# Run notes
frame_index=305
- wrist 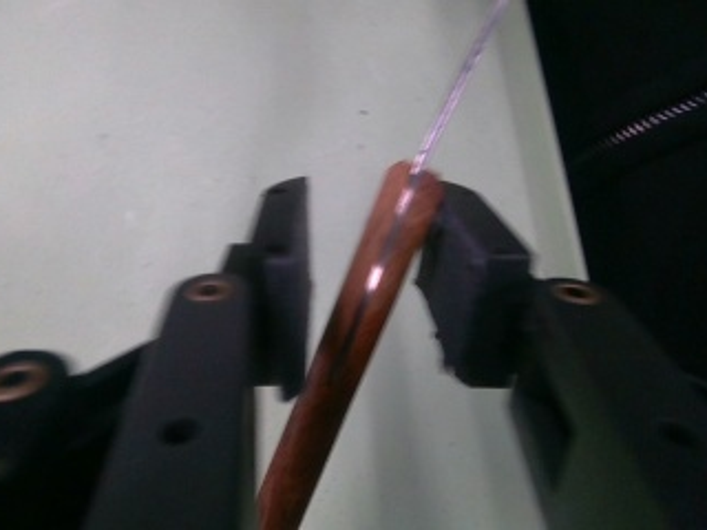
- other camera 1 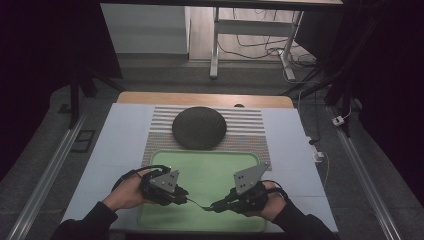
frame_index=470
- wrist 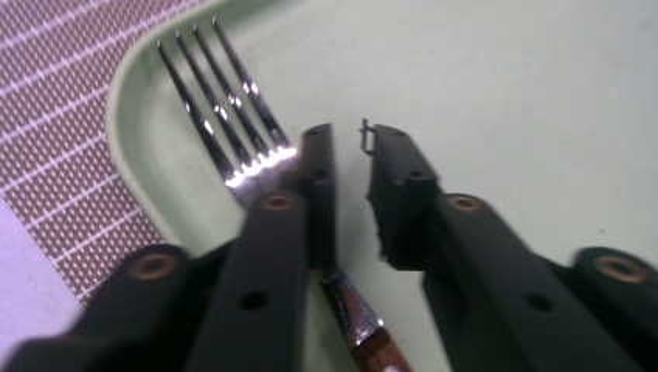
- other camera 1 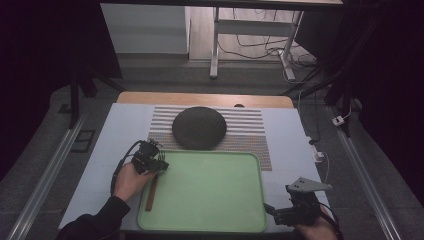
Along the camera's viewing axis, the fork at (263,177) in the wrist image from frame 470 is 10.9 cm out.
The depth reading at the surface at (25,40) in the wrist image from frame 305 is 20.6 cm.
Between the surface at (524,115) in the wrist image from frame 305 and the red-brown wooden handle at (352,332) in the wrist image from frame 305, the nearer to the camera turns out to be the red-brown wooden handle at (352,332) in the wrist image from frame 305.
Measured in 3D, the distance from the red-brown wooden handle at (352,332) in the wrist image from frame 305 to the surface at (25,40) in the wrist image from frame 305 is 21.9 cm.
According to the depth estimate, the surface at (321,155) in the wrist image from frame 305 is 19.0 cm from the camera.
